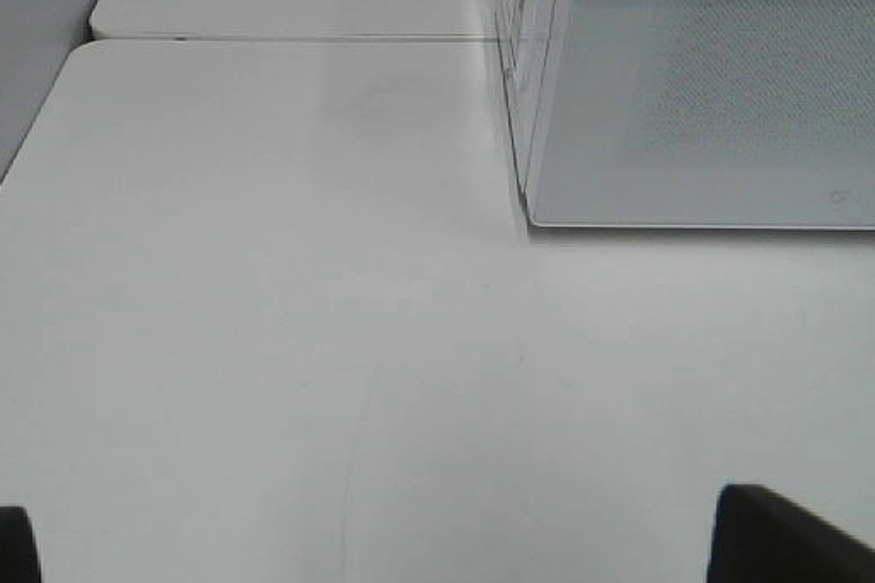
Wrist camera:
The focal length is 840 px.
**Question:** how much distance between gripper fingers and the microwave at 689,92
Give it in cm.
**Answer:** 40.7 centimeters

